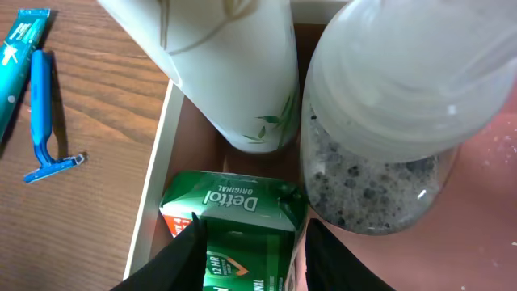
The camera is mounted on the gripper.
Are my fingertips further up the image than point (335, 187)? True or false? false
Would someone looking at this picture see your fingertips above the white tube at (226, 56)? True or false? false
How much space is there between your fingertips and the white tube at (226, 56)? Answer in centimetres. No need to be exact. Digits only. 7
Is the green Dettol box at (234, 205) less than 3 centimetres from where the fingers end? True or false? true
